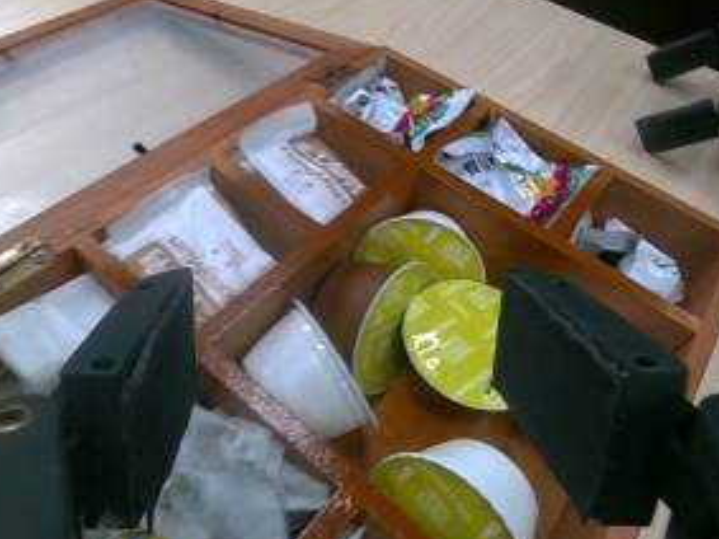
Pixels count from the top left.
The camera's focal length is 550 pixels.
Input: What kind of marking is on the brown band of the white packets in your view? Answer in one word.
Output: Lettering
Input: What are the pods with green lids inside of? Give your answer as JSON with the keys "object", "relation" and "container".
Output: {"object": "pods with green lids", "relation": "in", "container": "a compartment of the wooden box"}
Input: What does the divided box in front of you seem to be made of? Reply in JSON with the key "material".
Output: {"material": "wood"}
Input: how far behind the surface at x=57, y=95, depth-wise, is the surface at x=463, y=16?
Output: 6.1 inches
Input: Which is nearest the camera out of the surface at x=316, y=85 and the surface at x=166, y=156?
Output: the surface at x=166, y=156
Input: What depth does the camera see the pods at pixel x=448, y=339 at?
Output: 7.9 inches
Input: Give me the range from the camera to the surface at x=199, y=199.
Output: 8.4 inches
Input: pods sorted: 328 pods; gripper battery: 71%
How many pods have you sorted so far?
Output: 328 pods
